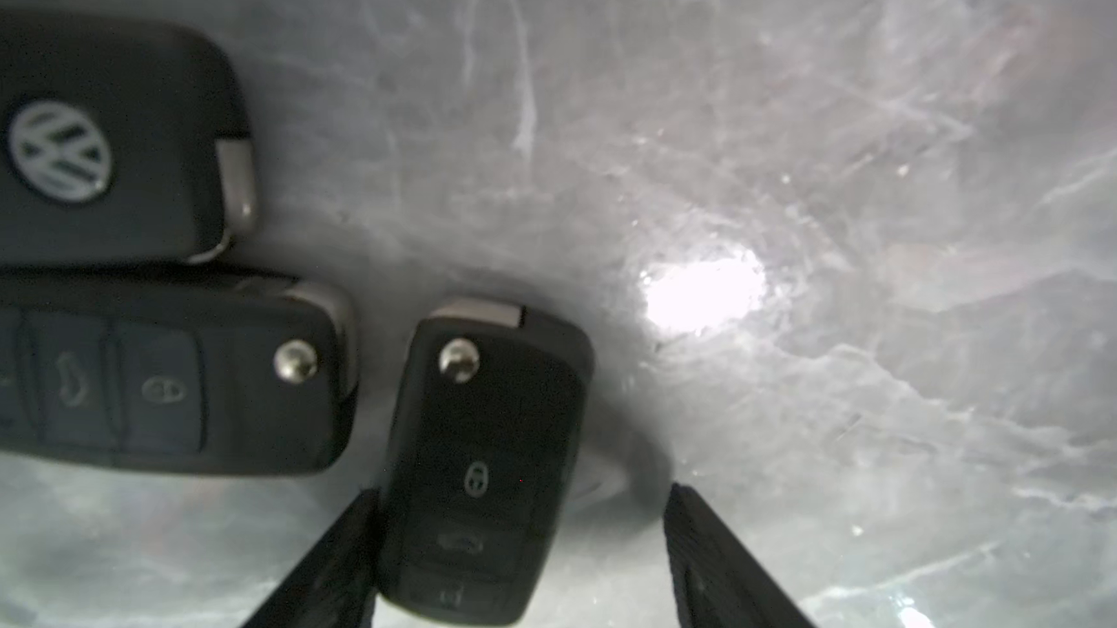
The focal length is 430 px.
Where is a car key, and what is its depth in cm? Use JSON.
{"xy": [485, 462], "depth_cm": 7.5}
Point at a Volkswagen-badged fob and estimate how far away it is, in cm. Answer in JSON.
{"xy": [83, 141], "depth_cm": 6.0}
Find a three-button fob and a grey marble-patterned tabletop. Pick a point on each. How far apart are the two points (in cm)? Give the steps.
Three-button fob: at (142, 370), depth: about 6.7 cm
Grey marble-patterned tabletop: at (808, 141), depth: about 7.7 cm
Difference in the image plane: about 11.5 cm
Depth difference = 7.7 - 6.7 = 1.0 cm
Total distance = sqrt(difference in the image plane^2 + depth difference^2) = sqrt(11.5^2 + 1.0^2) = 11.5 cm
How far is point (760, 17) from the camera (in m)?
0.072
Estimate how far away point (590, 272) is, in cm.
8.2
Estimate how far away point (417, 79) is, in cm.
7.2
